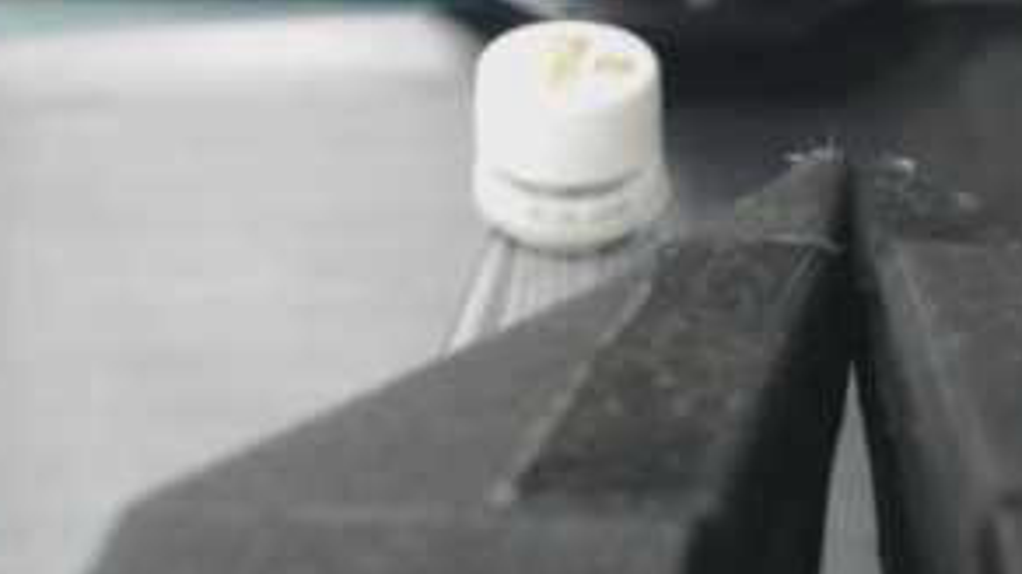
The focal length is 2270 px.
The white bottle cap has a width of 2.7 cm.
